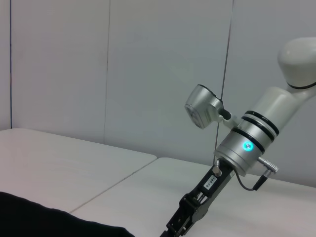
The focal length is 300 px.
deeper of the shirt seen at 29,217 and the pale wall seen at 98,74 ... The pale wall
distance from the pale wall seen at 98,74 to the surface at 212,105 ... 58.0 cm
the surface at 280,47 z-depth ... 79.6 cm
